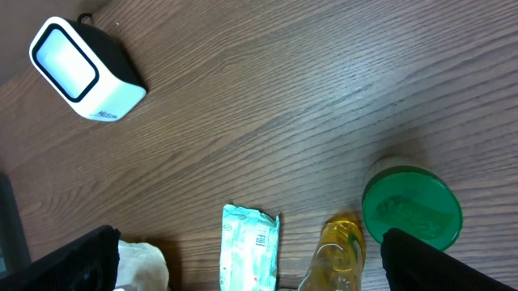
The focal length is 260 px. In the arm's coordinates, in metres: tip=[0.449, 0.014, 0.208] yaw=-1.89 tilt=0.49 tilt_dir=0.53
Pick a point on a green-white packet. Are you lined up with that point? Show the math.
Green-white packet: at (251, 229)
Going straight down, the gripper lands at: (329, 156)
Gap right in the picture ≈ -0.085 m
Gap up in the picture ≈ -0.092 m
Picture right, in the arm's axes = (cos(yaw), sin(yaw)) = (cos(-1.89), sin(-1.89)) = (-0.314, -0.949)
Picture up, in the arm's axes = (-sin(yaw), cos(yaw)) = (0.949, -0.314)
Move = gap right * picture right + gap up * picture up = -0.085 * (-0.314, -0.949) + (-0.092) * (0.949, -0.314) = (-0.061, 0.110) m
New position = tip + move = (0.449, 0.014) + (-0.061, 0.110) = (0.388, 0.124) m
Distance to move = sqrt((-0.061)^2 + 0.110^2) = 0.126 m
Lined up (within 0.02 m)? 0.126 >= 0.02, so no
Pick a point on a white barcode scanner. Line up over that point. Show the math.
White barcode scanner: at (79, 60)
Going straight down, the gripper lands at: (329, 156)
Gap right in the picture ≈ -0.300 m
Gap up in the picture ≈ 0.112 m
Picture right, in the arm's axes = (cos(yaw), sin(yaw)) = (cos(-1.89), sin(-1.89)) = (-0.314, -0.949)
Picture up, in the arm's axes = (-sin(yaw), cos(yaw)) = (0.949, -0.314)
Move = gap right * picture right + gap up * picture up = -0.300 * (-0.314, -0.949) + 0.112 * (0.949, -0.314) = (0.200, 0.250) m
New position = tip + move = (0.449, 0.014) + (0.200, 0.250) = (0.649, 0.264) m
Distance to move = sqrt(0.200^2 + 0.250^2) = 0.320 m
Already lined up (within 0.02 m)? 0.320 >= 0.02, so no
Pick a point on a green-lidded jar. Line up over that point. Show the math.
Green-lidded jar: at (409, 200)
Going straight down, the gripper lands at: (329, 156)
Gap right in the picture ≈ 0.068 m
Gap up in the picture ≈ -0.017 m
Picture right, in the arm's axes = (cos(yaw), sin(yaw)) = (cos(-1.89), sin(-1.89)) = (-0.314, -0.949)
Picture up, in the arm's axes = (-sin(yaw), cos(yaw)) = (0.949, -0.314)
Move = gap right * picture right + gap up * picture up = 0.068 * (-0.314, -0.949) + (-0.017) * (0.949, -0.314) = (-0.037, -0.059) m
New position = tip + move = (0.449, 0.014) + (-0.037, -0.059) = (0.412, -0.045) m
Distance to move = sqrt((-0.037)^2 + (-0.059)^2) = 0.070 m
Already lined up (within 0.02 m)? 0.070 >= 0.02, so no
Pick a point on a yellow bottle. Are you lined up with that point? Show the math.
Yellow bottle: at (335, 270)
Going straight down, the gripper lands at: (329, 156)
Gap right in the picture ≈ 0.019 m
Gap up in the picture ≈ -0.080 m
Picture right, in the arm's axes = (cos(yaw), sin(yaw)) = (cos(-1.89), sin(-1.89)) = (-0.314, -0.949)
Picture up, in the arm's axes = (-sin(yaw), cos(yaw)) = (0.949, -0.314)
Move = gap right * picture right + gap up * picture up = 0.019 * (-0.314, -0.949) + (-0.080) * (0.949, -0.314) = (-0.082, 0.007) m
New position = tip + move = (0.449, 0.014) + (-0.082, 0.007) = (0.367, 0.021) m
Distance to move = sqrt((-0.082)^2 + 0.007^2) = 0.082 m
Lined up (within 0.02 m)? 0.082 >= 0.02, so no
